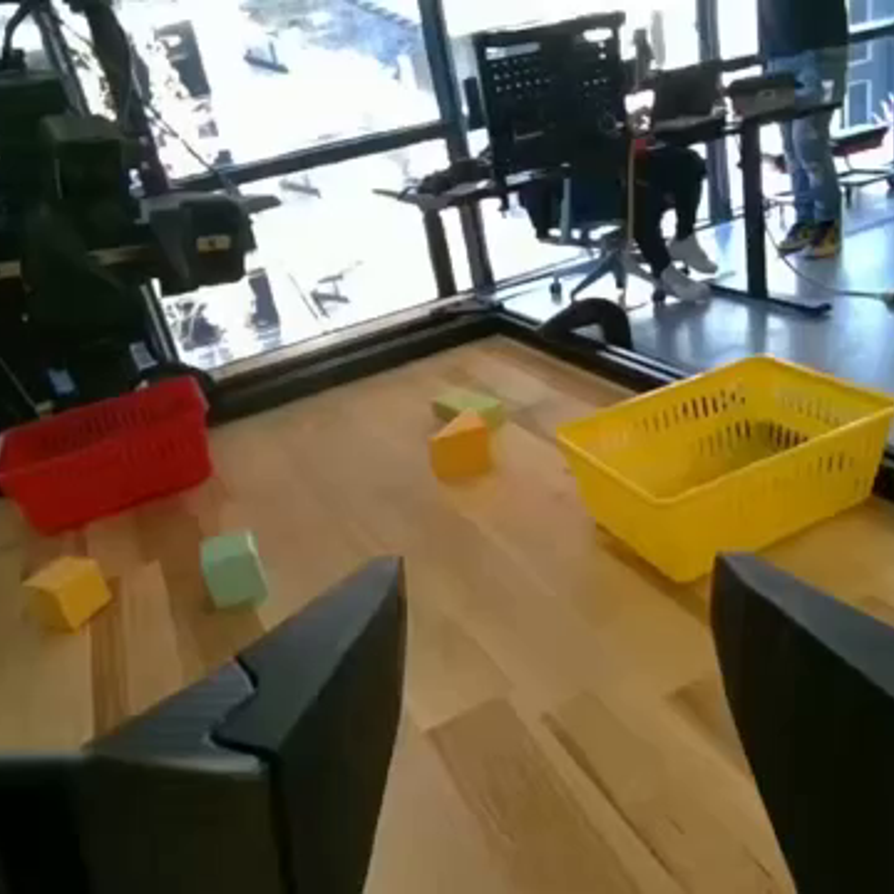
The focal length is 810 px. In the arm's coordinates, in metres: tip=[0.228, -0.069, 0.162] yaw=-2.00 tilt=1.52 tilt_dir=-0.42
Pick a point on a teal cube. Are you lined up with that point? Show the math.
Teal cube: pixel (232, 562)
Spot straight below the gripper: below the image
Error right in the image: about -0.188 m
Error up in the image: about 0.298 m
Image right, in the arm's axes = (cos(yaw), sin(yaw)) = (cos(-2.00), sin(-2.00)) = (-0.416, -0.909)
Image up, in the arm's axes = (-sin(yaw), cos(yaw)) = (0.909, -0.416)
Move = error right * image right + error up * image up = -0.188 * (-0.416, -0.909) + 0.298 * (0.909, -0.416) = (0.349, 0.047) m
New position = tip + move = (0.228, -0.069) + (0.349, 0.047) = (0.577, -0.022) m
Length of the move = sqrt(0.349^2 + 0.047^2) = 0.352 m
Lined up (within 0.02 m)? 0.352 >= 0.02, so no
